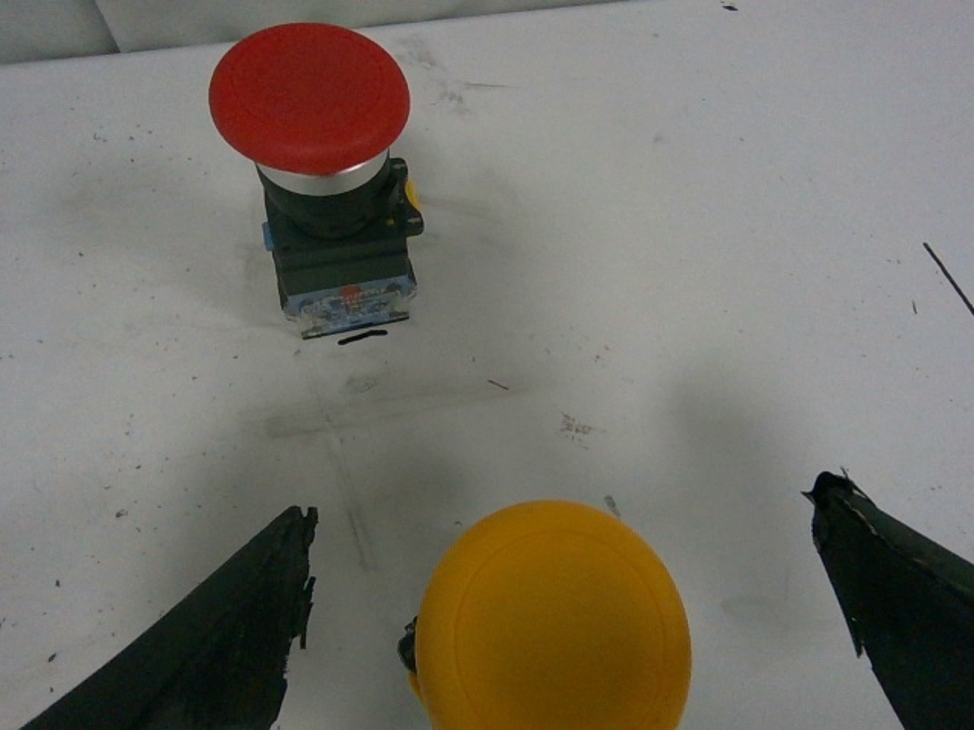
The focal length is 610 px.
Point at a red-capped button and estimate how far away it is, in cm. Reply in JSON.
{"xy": [309, 93], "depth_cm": 12.3}
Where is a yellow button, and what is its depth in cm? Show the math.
Position in the image: (550, 618)
Edge pixels: (419, 615), (685, 615)
Span in the image = 685 - 419 = 266 px
Real span ~ 3.8 cm
Depth = focal length * real span / span in the image = 610 * 3.8 / 266 = 8.7 cm
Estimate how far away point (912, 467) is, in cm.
18.4
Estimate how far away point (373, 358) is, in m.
0.180
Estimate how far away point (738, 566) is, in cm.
16.6
